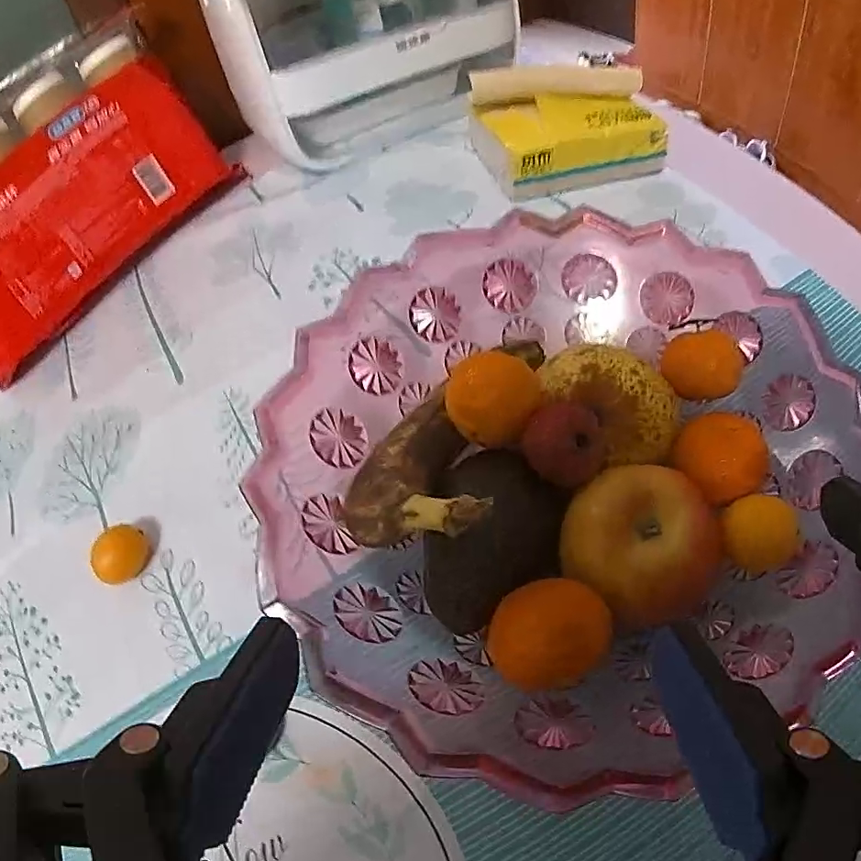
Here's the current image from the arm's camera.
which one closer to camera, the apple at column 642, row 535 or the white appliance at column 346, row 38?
apple
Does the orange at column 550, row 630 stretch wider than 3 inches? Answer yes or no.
no
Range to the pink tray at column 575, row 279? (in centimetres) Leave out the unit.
28.5
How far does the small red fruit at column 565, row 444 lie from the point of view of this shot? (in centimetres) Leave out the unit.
20.9
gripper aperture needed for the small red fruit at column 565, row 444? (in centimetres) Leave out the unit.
3.4
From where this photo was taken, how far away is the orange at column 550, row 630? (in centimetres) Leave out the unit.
18.5
